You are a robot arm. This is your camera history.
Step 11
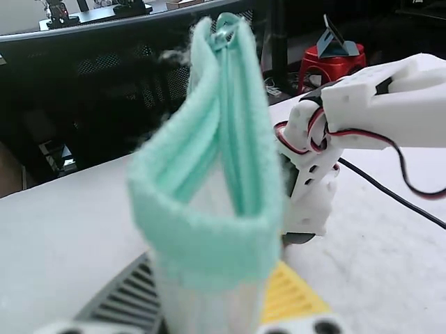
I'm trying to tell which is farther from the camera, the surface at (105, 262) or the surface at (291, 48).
surface at (291, 48)

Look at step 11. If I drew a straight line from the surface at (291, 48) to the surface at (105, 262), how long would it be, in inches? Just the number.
89.1

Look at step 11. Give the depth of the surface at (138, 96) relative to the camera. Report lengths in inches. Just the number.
23.7

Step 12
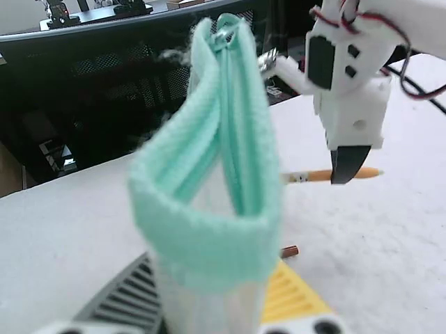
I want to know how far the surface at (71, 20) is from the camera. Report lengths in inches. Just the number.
41.0

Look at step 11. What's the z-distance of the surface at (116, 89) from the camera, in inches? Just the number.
22.4

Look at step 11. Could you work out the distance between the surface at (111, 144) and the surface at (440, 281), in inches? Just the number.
23.4

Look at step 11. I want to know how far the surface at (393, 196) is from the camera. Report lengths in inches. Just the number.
14.1

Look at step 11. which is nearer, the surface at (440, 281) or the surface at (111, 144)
surface at (440, 281)

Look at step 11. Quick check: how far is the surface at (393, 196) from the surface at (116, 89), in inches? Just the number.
18.6

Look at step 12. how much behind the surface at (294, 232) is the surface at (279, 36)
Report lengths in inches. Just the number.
74.6

